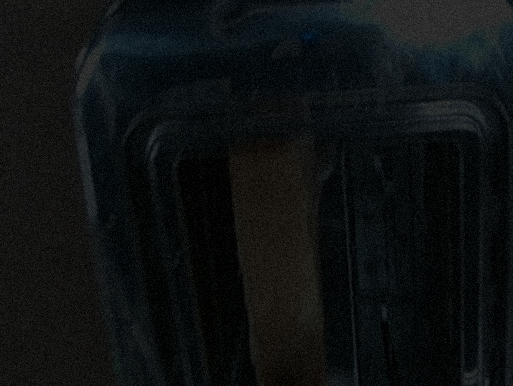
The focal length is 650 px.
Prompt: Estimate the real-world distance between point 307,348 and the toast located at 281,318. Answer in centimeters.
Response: Just about 1.4 centimetres.

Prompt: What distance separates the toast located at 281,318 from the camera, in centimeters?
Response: Maybe 20.0 centimetres.

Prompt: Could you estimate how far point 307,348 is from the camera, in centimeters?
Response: That's 20.4 centimetres.

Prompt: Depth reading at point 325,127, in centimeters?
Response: 19.8 centimetres from the camera.

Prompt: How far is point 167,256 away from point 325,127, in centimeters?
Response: Approximately 6.8 centimetres.

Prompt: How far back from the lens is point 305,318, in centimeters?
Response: Its depth is about 20.0 centimetres.

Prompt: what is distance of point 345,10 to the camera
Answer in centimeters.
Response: 19.0 centimetres or so.

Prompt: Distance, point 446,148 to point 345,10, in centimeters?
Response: Around 5.6 centimetres, point to point.

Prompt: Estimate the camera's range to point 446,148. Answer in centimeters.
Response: The depth is 20.8 centimetres.

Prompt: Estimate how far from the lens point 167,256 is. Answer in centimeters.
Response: Roughly 21.9 centimetres from the viewpoint.

